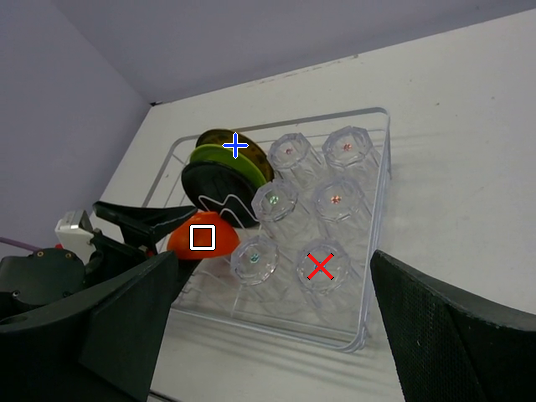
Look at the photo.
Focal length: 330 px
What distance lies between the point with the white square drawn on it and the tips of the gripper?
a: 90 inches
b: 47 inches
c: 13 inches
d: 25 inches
c
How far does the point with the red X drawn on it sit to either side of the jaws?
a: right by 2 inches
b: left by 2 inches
a
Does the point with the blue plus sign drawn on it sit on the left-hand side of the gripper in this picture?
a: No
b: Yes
b
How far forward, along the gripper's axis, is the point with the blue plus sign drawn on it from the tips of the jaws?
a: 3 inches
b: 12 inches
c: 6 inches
b
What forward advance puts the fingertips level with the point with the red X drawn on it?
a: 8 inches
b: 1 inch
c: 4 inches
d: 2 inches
c
